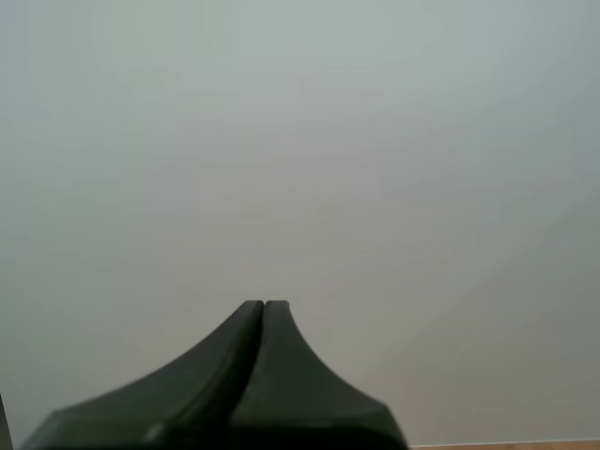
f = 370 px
<question>Guess how far point (x=200, y=207) is from the lens. (in cm)</question>
<answer>42.5 cm.</answer>
<question>please estimate depth for point (x=479, y=200)
(in cm)</question>
<answer>40.5 cm.</answer>
<question>Which one is deeper in the image, point (x=582, y=25) or point (x=483, y=357)?</question>
<answer>Point (x=483, y=357).</answer>
<question>Give me the range from the camera to point (x=561, y=217). (in cm)</question>
<answer>40.3 cm.</answer>
<question>Measure how far point (x=561, y=217) and point (x=162, y=155) are from each other. (in cm)</question>
<answer>45.4 cm.</answer>
